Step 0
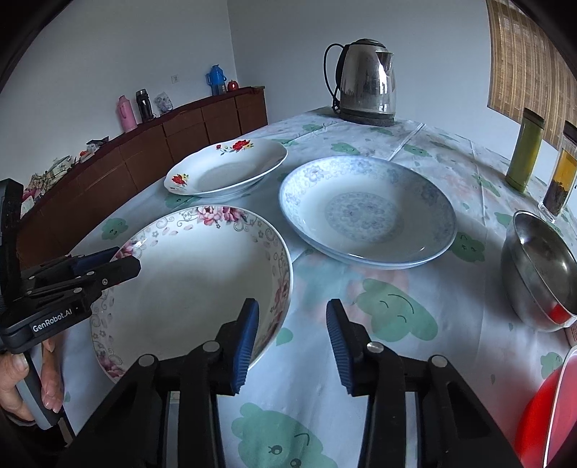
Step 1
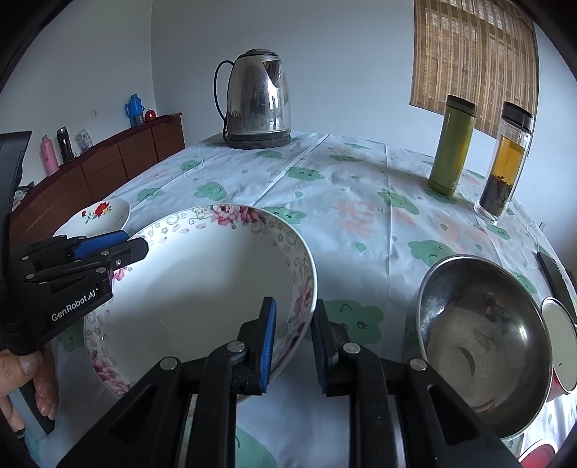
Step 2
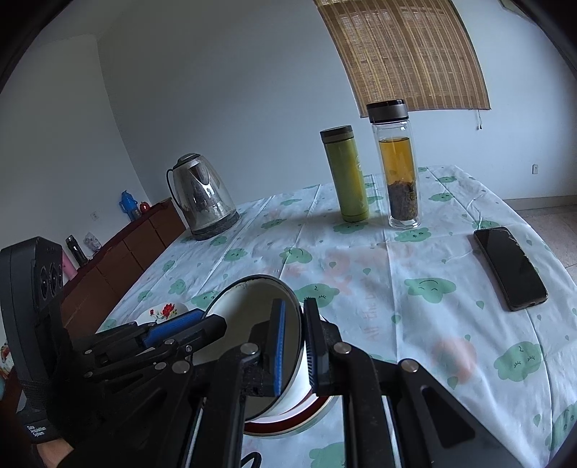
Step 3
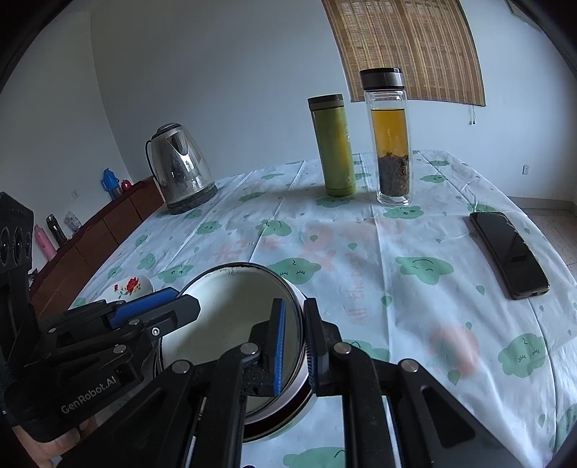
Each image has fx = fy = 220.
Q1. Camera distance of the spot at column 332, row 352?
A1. 8 cm

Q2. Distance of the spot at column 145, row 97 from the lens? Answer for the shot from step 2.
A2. 159 cm

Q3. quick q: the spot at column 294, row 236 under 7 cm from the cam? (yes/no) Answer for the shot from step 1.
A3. no

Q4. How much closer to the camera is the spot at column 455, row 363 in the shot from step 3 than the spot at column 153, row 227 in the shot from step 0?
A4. 7 cm

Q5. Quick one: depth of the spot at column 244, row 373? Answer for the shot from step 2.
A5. 7 cm

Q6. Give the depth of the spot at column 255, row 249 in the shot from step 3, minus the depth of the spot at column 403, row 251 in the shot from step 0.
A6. 14 cm

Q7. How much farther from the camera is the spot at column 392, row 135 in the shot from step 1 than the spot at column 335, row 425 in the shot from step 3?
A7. 128 cm

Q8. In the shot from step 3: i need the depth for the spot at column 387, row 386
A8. 6 cm

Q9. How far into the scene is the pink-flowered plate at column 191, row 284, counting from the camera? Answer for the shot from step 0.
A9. 17 cm

